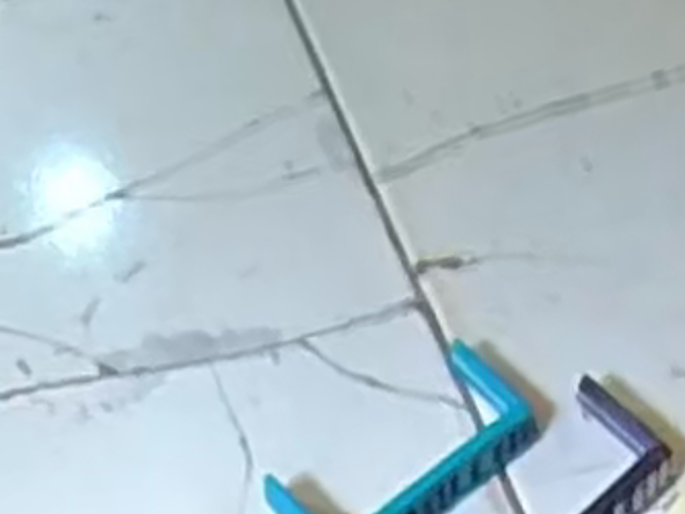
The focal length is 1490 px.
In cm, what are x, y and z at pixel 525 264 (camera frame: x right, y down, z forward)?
(7.9, 0.3, 66.7)

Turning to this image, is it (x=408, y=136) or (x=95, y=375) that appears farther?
(x=408, y=136)

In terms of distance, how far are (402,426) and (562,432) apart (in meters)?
0.064

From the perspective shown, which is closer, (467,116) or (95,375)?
(95,375)

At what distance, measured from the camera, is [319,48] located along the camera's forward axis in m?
0.744

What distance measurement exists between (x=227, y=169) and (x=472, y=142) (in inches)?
4.51

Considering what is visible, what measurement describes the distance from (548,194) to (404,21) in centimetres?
12.7

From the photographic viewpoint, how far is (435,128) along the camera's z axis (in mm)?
712

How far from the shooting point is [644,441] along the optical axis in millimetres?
603

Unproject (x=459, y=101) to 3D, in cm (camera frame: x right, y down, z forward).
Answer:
(5.5, -7.4, 72.3)

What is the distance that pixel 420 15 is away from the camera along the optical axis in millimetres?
760

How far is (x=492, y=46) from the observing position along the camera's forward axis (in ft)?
2.447

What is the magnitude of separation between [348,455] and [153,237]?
0.143 meters

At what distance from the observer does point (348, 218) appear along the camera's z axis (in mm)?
682

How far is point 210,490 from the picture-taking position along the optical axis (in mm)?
603

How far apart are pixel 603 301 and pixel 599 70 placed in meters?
0.131

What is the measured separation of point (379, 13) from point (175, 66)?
0.108 meters

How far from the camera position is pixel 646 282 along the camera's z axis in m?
0.662

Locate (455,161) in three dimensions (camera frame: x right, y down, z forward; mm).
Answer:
(52, -44, 702)

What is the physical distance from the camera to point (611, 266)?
0.667 metres
